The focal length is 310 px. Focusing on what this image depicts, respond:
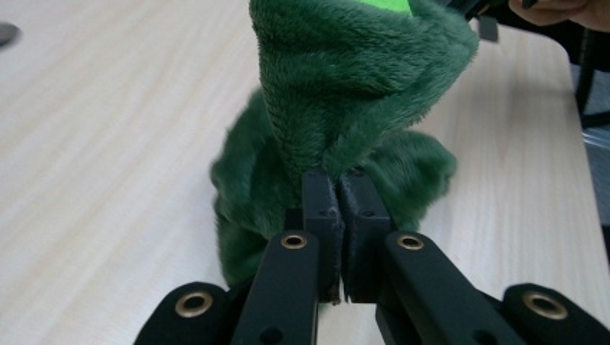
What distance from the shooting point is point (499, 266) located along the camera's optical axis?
0.193m

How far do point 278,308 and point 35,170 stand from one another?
23.5 cm

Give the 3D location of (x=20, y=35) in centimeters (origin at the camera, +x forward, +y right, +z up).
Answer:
(28.3, -25.9, 12.5)

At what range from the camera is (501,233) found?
0.205 m

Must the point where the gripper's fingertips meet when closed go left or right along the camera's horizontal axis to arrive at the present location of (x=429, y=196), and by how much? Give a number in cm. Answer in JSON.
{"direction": "right", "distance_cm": 4.9}

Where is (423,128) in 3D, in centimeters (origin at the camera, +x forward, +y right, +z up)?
(25.4, 9.7, 3.6)

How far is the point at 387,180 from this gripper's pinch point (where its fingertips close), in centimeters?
4.0

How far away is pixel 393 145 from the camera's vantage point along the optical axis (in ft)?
0.483

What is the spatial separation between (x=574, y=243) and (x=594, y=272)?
0.062ft

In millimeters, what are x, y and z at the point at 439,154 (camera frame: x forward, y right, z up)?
(149, 64, 9)

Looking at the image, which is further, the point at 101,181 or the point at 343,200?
the point at 101,181

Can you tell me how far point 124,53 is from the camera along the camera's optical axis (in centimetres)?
27.8

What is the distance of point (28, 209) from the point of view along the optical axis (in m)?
0.192

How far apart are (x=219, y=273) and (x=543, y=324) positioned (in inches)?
6.23

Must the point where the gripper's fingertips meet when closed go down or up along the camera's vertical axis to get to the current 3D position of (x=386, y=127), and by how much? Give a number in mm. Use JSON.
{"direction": "up", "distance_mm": 21}

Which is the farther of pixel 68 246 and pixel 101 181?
pixel 101 181

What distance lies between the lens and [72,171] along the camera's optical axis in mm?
208

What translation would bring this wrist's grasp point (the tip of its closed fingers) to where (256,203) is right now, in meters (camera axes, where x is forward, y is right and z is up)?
(0.028, -0.031, -0.006)

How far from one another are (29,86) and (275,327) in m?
0.309

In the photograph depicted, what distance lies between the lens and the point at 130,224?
7.49 inches

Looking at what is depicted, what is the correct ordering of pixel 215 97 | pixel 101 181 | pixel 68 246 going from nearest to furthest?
1. pixel 68 246
2. pixel 101 181
3. pixel 215 97

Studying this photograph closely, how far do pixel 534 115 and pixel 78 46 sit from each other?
411 millimetres

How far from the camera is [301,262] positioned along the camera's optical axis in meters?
0.065

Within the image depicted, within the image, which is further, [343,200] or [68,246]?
[68,246]

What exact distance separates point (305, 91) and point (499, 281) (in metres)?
0.172

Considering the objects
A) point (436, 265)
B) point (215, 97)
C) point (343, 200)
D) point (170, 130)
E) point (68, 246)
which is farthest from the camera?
point (215, 97)

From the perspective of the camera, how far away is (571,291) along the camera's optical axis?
0.187m
